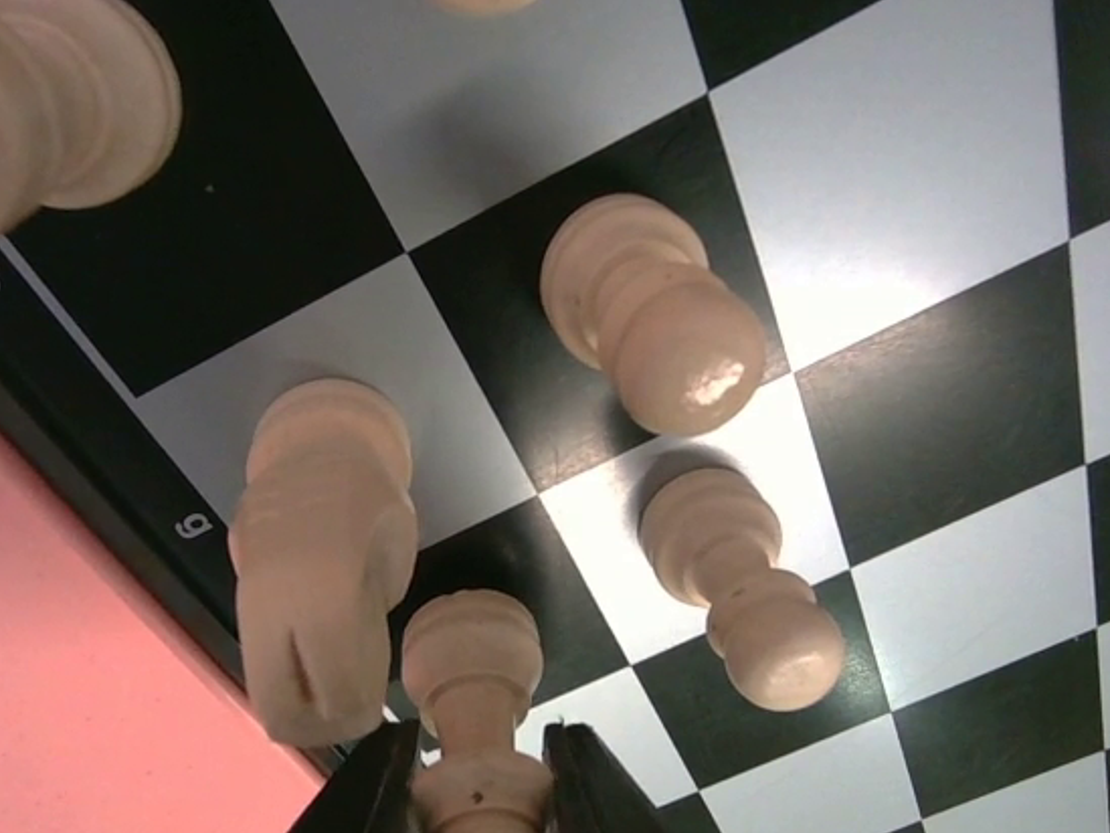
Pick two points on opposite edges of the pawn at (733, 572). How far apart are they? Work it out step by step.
Physical size ≈ 2.9 cm
Endpoints: (673, 481), (818, 698)
Size in the image = √((818 - 673)² + (698 - 481)²) = 261 px
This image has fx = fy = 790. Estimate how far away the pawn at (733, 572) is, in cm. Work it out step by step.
Depth = focal length × physical size / size in the image = 790 × 2.9 / 261 = 8.8 cm
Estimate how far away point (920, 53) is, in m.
0.073
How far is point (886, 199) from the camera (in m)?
0.079
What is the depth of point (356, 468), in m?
0.068
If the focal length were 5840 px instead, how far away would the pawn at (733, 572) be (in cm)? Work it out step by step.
Depth = focal length × physical size / size in the image = 5840 × 2.9 / 261 = 64.9 cm
